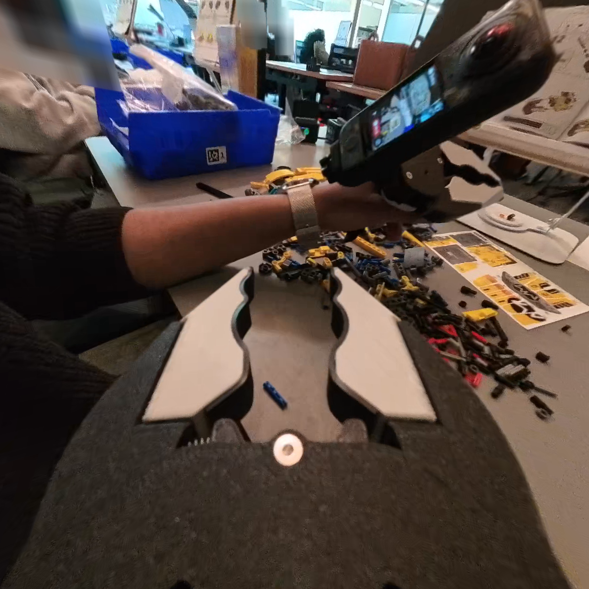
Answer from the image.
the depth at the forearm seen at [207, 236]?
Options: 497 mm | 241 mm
241 mm
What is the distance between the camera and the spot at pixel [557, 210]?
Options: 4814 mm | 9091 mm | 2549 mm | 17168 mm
2549 mm
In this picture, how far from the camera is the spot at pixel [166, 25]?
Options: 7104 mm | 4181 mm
4181 mm
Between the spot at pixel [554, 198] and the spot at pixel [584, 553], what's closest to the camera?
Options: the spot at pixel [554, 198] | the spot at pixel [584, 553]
the spot at pixel [584, 553]
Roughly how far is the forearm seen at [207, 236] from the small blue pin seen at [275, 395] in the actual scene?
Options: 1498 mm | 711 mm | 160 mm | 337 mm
160 mm
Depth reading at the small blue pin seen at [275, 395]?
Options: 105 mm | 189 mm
189 mm
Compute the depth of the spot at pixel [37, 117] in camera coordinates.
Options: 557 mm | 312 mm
557 mm
